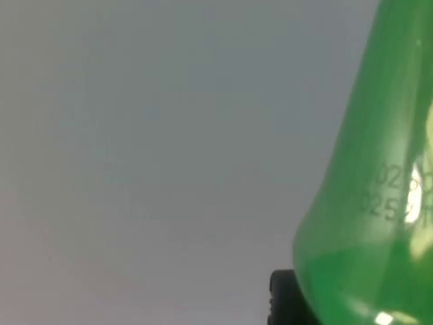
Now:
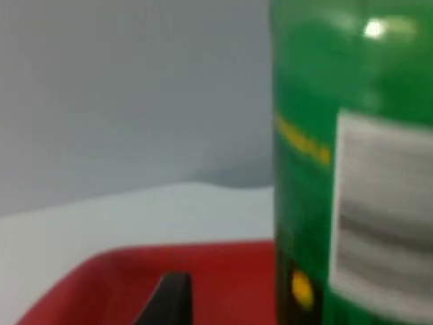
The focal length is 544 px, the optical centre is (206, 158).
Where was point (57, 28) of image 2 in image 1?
[100, 273]
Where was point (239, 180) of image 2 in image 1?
out of view
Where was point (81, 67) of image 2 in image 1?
[119, 307]
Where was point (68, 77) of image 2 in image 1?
[107, 316]
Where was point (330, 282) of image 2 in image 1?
out of view
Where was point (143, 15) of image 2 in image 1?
[181, 258]
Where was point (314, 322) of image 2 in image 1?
out of view
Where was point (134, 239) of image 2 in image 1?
out of view
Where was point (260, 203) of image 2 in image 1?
out of view
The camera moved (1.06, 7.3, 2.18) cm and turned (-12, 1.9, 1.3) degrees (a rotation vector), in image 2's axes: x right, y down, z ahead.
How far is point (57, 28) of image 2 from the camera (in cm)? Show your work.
Match in image 1: (100, 273)
Lens distortion: small
Without the rotation = (100, 273) rotated by (12, -1.9, -1.3) degrees = (85, 160)
Shift in y = 160 - 28 = 132 px
Pixels from centre = 160 - 158 = 2 px
Depth = (focal length × move down - pixels from centre × move ahead) / shift = (544 × 7.3 - 2 × 2.18) / 132 = (3971.2 - 4.36) / 132 = 3966.84 / 132 = 30.1 cm
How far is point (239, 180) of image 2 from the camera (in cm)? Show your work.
Match in image 1: out of view, so can't triangulate
Estimated depth ≈ 38.4 cm
